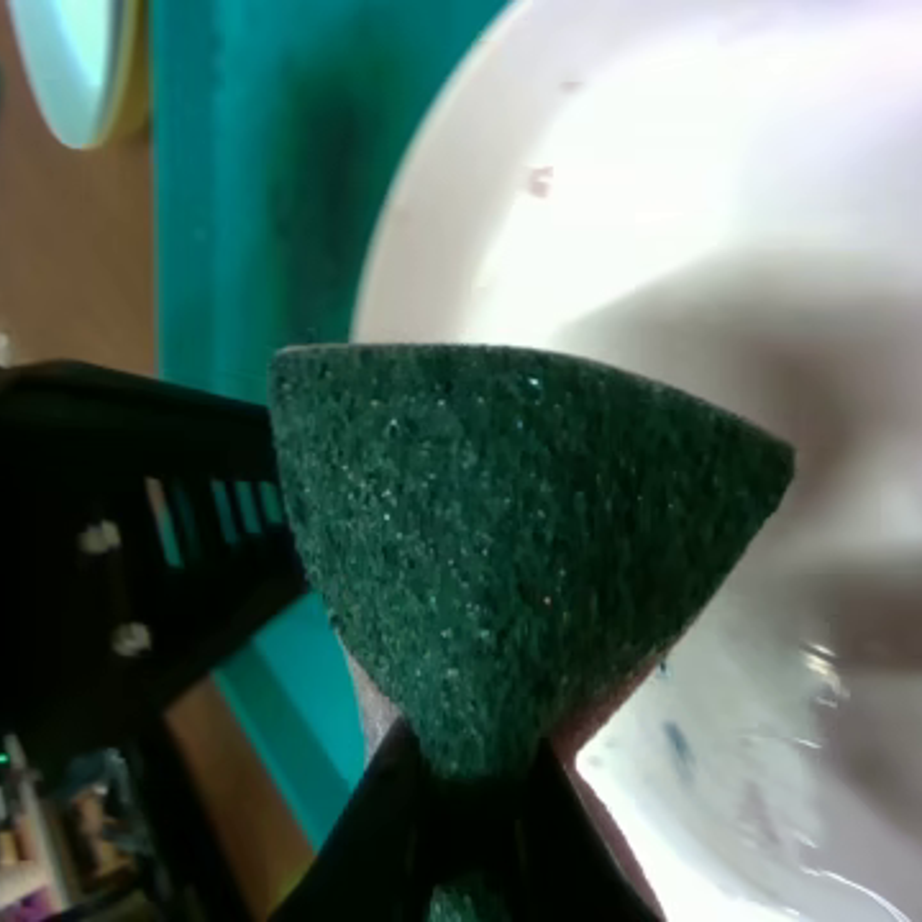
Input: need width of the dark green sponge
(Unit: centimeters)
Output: 4.4 centimetres
